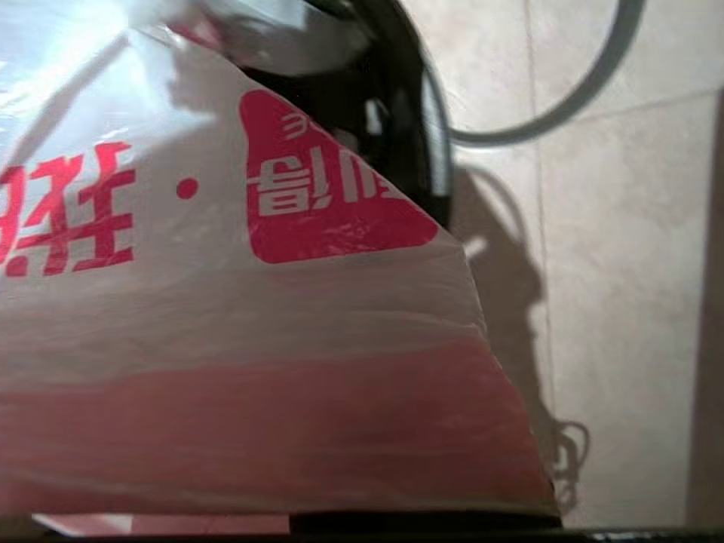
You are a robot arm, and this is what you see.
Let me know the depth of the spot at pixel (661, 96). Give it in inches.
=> 18.7 inches from the camera.
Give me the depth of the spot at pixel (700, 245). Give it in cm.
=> Estimated at 53.7 centimetres.
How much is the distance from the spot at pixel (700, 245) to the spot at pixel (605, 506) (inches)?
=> approx 15.0 inches
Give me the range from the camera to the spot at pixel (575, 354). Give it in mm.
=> Roughly 582 millimetres from the viewpoint.
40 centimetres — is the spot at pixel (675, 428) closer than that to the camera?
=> Nope.
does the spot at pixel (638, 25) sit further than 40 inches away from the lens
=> Nope.
